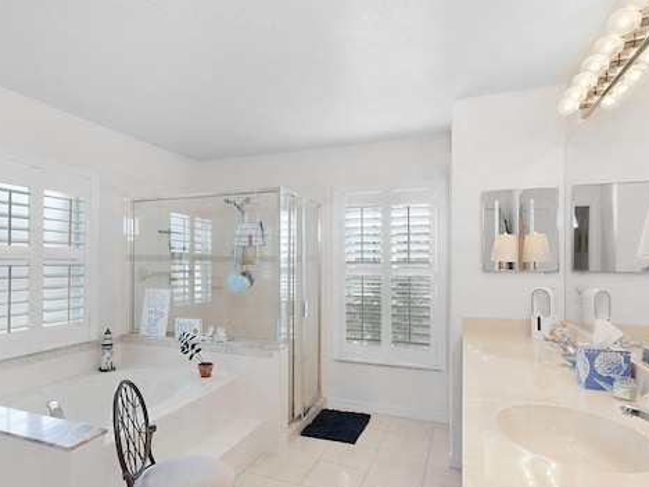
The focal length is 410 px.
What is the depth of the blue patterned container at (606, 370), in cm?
151.5
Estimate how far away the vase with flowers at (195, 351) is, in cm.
318.0
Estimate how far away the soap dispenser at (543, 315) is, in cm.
248.2
